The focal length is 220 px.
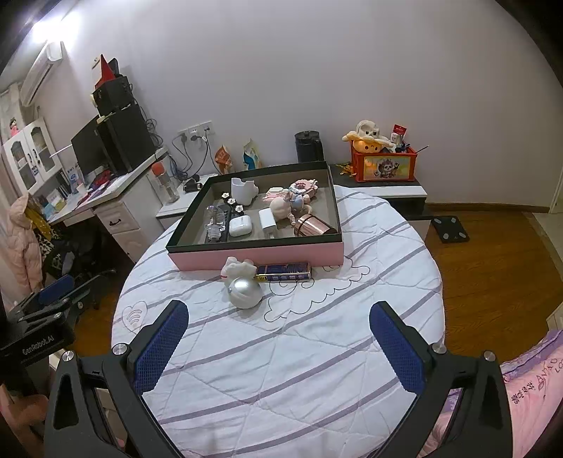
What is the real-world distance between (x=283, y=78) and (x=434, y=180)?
114.2 cm

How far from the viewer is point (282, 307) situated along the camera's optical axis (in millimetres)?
278

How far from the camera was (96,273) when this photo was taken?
1.364 m

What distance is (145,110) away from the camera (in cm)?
102.3

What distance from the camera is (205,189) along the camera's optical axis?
0.470 m

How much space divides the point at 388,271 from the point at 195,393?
30.5cm

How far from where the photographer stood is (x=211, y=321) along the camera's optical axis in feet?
0.918

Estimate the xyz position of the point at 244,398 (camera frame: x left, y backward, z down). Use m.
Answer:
(0.037, -0.195, 0.175)

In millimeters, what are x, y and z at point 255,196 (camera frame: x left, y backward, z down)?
(49, -482, -101)

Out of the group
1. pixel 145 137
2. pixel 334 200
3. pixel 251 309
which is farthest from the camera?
pixel 145 137

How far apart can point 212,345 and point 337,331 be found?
0.523 ft

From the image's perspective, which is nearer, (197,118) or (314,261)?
(314,261)

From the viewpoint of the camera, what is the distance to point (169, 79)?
2.927 ft

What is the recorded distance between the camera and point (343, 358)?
0.210 metres

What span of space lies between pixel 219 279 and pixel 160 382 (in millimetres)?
187

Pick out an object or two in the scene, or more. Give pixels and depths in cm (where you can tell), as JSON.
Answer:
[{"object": "silver dome-shaped gadget", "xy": [245, 291], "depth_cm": 26.7}, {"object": "white earbud case", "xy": [240, 226], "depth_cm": 38.1}, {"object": "clear glass bottle", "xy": [215, 222]}, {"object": "rose-gold metal cylinder", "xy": [313, 226], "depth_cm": 31.0}, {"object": "flat navy-and-gold box", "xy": [283, 272], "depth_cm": 30.5}, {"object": "white ceramic rabbit figurine", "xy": [239, 268], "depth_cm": 28.8}]

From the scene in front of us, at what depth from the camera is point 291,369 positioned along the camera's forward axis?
0.700 ft

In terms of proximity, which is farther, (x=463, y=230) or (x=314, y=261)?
(x=463, y=230)
